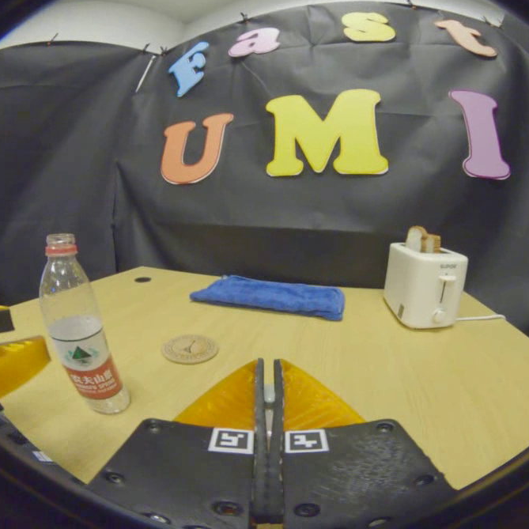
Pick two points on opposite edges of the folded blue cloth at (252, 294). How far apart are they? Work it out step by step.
Physical span ~ 32.8 cm
Edge pixels: (202, 288), (344, 305)
Span in pixels = sqrt((344 - 202)**2 + (305 - 288)**2) = 143 px
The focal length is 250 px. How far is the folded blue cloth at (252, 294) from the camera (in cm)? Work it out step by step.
Depth = focal length * physical span / span in pixels = 250 * 32.8 / 143 = 57.3 cm
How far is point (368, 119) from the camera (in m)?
0.56
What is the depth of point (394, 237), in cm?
59.0
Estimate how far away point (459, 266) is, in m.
0.36
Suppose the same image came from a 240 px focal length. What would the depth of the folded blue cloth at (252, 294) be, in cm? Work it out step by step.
Depth = focal length * physical span / span in pixels = 240 * 32.8 / 143 = 55.0 cm
